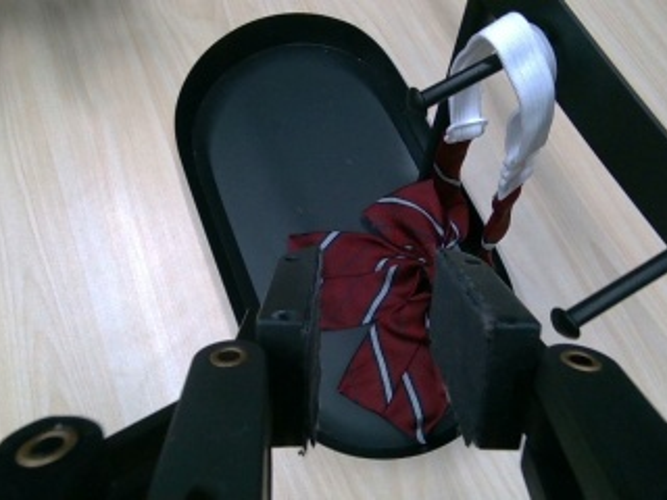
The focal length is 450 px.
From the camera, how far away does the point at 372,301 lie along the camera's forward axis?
285mm

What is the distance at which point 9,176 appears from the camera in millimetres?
327

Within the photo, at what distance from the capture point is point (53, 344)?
0.291 meters

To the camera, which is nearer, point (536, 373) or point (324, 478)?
point (536, 373)

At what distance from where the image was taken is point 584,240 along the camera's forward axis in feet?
0.972

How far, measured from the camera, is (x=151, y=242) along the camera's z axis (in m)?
0.308

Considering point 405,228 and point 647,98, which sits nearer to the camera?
point 405,228

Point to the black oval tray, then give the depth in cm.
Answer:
(299, 126), 32.4 cm

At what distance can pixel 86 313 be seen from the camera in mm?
296

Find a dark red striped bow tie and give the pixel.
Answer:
[382,282]

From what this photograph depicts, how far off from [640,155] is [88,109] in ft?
1.167

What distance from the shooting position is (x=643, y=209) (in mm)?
123

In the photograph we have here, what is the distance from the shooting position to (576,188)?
0.306 metres

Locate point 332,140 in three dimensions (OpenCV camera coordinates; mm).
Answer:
(-1, -77, 320)

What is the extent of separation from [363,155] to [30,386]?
0.866ft

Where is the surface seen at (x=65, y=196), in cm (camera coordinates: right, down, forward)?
(-19.0, -3.8, 32.0)

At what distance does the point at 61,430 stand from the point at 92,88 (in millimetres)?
355

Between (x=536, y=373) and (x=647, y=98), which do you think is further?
(x=647, y=98)

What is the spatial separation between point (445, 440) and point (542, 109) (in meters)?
0.185
